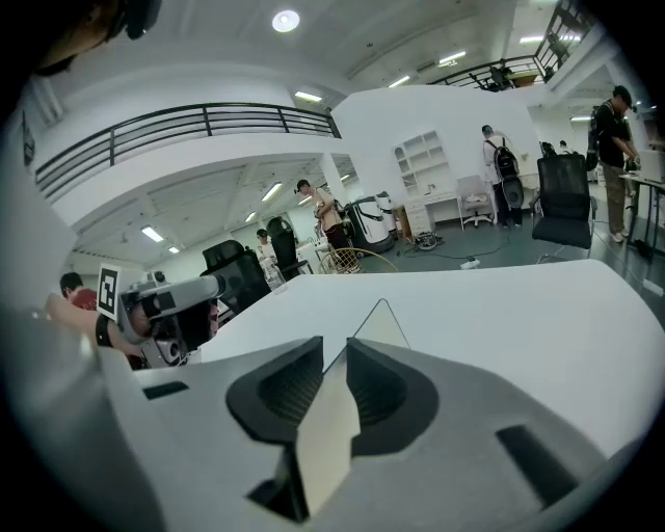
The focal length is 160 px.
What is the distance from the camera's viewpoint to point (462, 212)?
7.946 feet

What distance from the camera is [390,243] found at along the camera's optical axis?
9.351 ft

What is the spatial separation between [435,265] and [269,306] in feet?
6.268

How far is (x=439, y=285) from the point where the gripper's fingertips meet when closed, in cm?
34.7

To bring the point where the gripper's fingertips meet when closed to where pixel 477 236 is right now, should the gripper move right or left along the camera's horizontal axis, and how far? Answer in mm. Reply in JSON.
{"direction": "right", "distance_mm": 2187}

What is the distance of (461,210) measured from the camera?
2.407 m

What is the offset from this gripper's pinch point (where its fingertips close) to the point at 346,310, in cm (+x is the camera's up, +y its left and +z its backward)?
(-8.2, -3.9, -29.9)

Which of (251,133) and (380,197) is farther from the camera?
(380,197)

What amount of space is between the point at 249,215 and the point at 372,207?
401.8cm

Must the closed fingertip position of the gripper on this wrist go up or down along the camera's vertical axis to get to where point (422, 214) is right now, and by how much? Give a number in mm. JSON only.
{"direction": "up", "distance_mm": 902}

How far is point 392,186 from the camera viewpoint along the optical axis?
315.6 cm

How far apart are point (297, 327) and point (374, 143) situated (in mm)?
3898

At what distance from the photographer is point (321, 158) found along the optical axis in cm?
307.2

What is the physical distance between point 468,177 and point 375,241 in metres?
2.172

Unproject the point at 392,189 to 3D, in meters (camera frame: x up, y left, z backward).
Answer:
(1.563, -1.288, -3.195)

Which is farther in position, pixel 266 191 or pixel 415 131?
pixel 266 191

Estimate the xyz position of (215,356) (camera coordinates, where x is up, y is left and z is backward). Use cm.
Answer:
(-31.3, 38.1, -38.0)

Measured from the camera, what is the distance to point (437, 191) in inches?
99.30

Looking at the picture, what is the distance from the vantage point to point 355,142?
3.238m

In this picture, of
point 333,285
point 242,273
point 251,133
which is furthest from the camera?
point 251,133

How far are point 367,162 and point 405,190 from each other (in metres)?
1.149

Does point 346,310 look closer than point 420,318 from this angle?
No

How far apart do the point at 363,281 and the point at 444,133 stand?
341.0cm

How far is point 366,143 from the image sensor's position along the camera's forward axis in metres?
3.085

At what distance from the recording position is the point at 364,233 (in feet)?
9.262

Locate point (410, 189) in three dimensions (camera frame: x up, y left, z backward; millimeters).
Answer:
(1468, -1601, -2919)

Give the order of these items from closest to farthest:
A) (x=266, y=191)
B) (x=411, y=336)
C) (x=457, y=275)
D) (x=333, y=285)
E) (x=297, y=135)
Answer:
(x=411, y=336) → (x=457, y=275) → (x=333, y=285) → (x=297, y=135) → (x=266, y=191)
